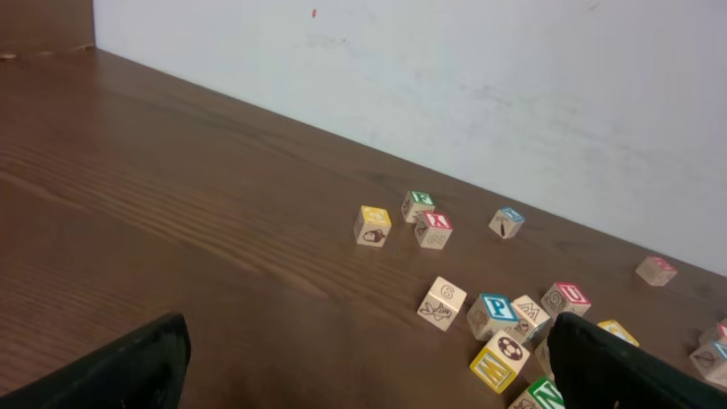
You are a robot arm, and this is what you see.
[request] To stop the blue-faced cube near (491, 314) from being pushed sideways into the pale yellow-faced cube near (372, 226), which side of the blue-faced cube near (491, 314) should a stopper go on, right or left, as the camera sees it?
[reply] Left
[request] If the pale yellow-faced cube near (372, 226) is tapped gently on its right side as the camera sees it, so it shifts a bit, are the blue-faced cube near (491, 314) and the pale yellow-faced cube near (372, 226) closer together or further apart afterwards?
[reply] Further apart
